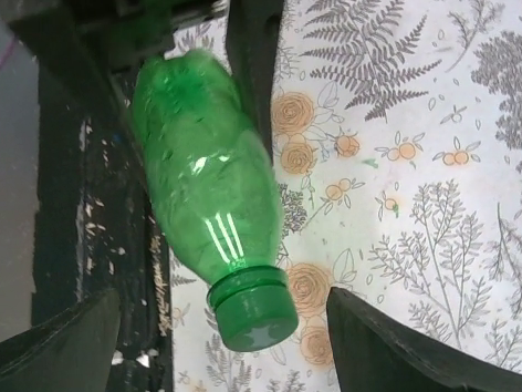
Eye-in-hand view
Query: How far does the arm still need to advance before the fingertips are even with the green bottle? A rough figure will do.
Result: Approximately 4 centimeters.
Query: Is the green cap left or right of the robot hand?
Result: Right.
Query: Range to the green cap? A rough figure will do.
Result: Approximately 15 centimeters.
